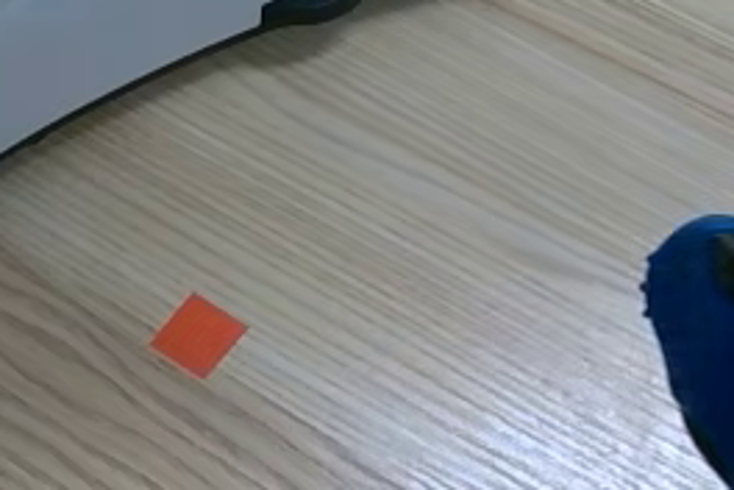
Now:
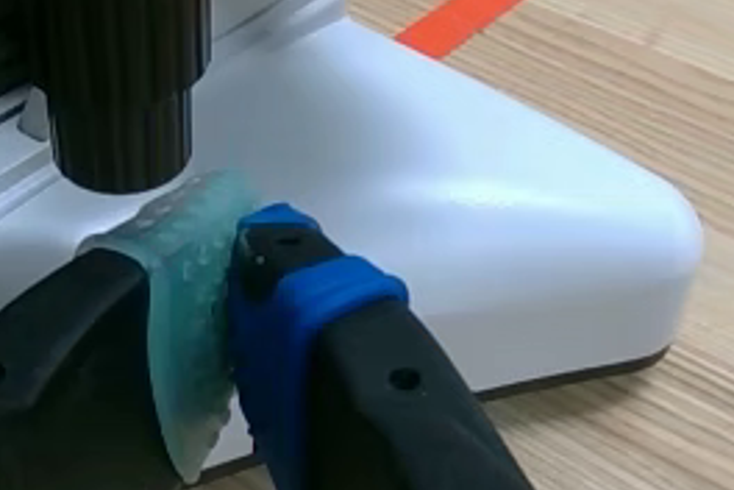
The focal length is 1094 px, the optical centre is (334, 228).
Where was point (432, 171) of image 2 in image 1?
out of view
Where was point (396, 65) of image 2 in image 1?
out of view
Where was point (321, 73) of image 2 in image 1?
out of view
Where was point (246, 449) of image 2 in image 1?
[254, 23]
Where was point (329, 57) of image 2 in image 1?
out of view
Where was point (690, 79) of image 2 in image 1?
out of view
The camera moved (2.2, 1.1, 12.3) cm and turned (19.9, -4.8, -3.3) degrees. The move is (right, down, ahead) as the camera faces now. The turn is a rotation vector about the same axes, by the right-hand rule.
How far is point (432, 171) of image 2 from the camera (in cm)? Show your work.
Same point in image 1: out of view, so can't triangulate
Depth by eye ~ 23.0 cm
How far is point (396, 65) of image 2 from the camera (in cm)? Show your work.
Same point in image 1: out of view, so can't triangulate
Depth by eye ~ 24.9 cm
